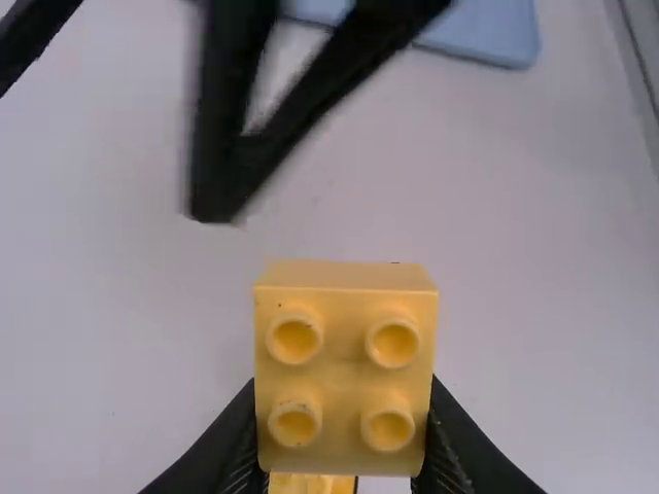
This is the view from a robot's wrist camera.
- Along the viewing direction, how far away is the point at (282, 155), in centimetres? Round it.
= 8
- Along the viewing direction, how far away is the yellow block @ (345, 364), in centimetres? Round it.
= 8
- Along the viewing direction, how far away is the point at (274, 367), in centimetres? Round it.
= 8
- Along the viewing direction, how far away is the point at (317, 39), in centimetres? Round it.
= 39
